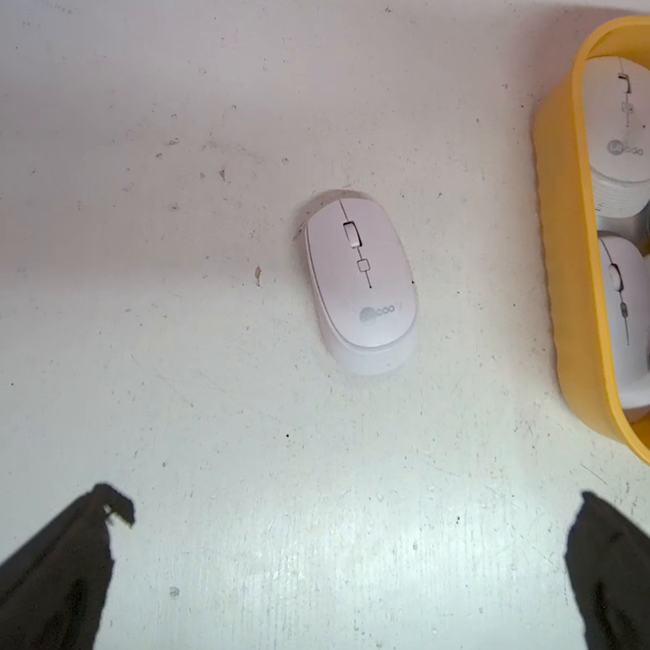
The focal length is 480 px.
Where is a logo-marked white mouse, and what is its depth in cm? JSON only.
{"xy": [361, 284], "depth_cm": 27.0}
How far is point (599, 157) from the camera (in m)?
0.28
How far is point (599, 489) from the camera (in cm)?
30.2
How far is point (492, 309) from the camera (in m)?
0.31
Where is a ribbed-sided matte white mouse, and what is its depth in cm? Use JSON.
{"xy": [623, 130], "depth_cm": 28.1}
